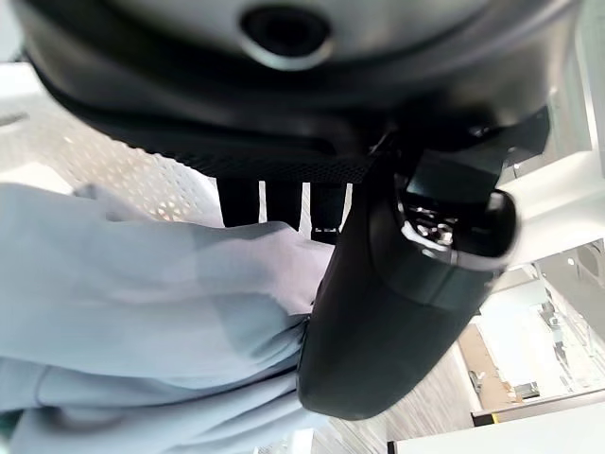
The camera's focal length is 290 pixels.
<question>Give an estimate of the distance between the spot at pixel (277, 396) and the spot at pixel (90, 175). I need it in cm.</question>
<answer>32.3 centimetres</answer>
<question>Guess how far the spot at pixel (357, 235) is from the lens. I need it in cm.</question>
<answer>7.8 centimetres</answer>
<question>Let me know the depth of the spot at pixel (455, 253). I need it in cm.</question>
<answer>6.7 centimetres</answer>
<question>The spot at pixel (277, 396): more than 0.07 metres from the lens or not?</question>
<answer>yes</answer>
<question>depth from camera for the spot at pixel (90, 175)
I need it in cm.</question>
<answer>30.6 centimetres</answer>
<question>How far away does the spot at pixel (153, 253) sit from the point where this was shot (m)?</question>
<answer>0.103 metres</answer>
